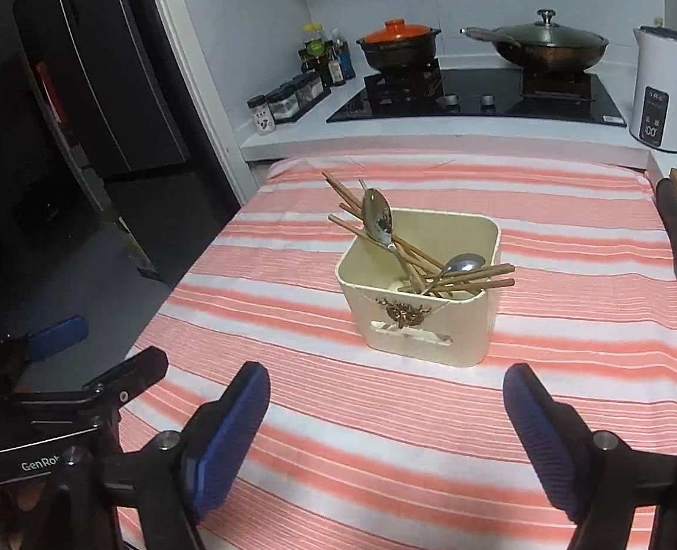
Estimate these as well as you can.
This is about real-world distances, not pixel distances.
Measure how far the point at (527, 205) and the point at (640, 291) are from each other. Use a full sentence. Measured point to point, the point at (527, 205) and the point at (640, 291) are 25.1cm apart.
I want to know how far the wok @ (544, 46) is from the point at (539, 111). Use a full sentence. The wok @ (544, 46) and the point at (539, 111) sit about 15.9cm from each other.
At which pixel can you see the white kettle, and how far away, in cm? (666, 95), 39.2cm
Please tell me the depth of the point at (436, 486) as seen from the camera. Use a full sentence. The distance between the lens and the point at (436, 486) is 30.9cm.
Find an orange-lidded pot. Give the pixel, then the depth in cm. (400, 43), 80.0cm
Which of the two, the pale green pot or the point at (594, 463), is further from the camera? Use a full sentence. I don't see any pale green pot in this image.
